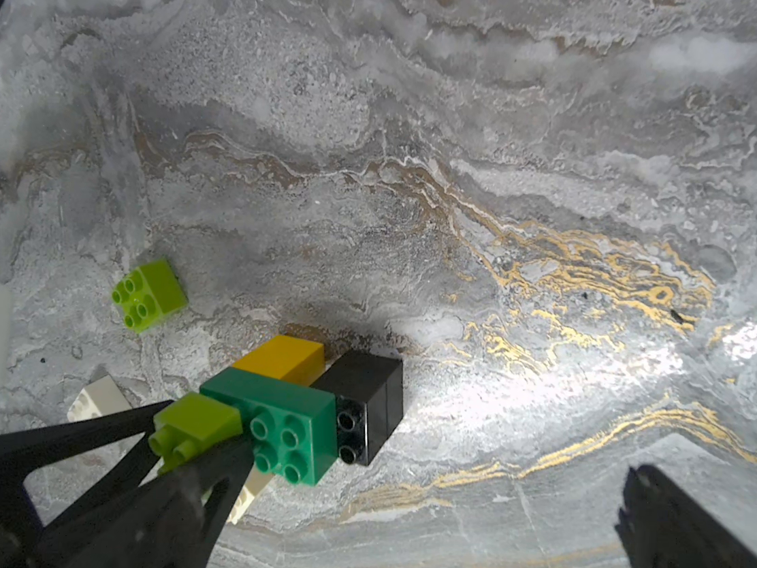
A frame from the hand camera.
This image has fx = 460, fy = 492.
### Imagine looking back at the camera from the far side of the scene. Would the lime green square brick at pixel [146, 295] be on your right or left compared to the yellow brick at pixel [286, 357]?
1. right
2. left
1.

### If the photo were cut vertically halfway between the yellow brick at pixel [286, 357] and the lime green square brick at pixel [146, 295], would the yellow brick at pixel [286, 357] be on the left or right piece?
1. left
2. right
2.

